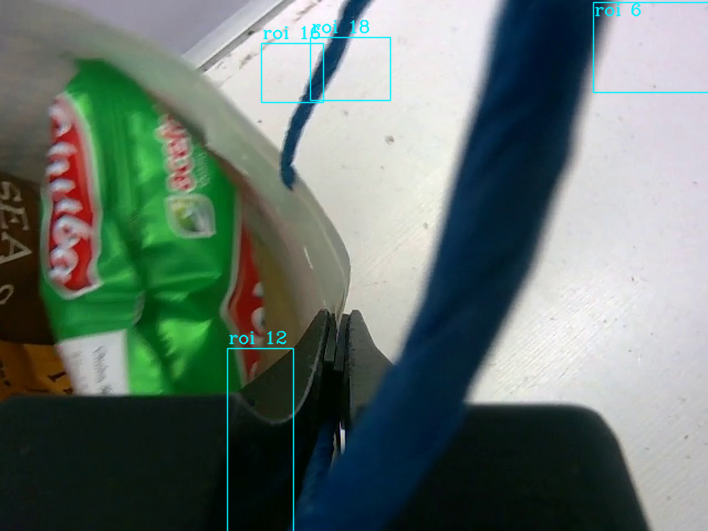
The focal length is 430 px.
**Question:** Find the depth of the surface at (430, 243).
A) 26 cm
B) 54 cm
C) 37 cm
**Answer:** C)

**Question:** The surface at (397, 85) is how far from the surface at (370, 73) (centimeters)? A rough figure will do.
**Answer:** 3 cm.

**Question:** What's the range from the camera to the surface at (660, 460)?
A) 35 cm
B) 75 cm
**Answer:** A)

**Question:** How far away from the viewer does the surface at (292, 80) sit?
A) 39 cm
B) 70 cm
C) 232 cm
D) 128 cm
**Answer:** A)

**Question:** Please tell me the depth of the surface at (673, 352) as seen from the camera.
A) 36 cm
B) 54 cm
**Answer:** A)

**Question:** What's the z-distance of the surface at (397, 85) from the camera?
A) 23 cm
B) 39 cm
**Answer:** B)

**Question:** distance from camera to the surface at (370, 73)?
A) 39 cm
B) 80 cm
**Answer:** A)

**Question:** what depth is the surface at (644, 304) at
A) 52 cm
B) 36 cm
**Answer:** B)

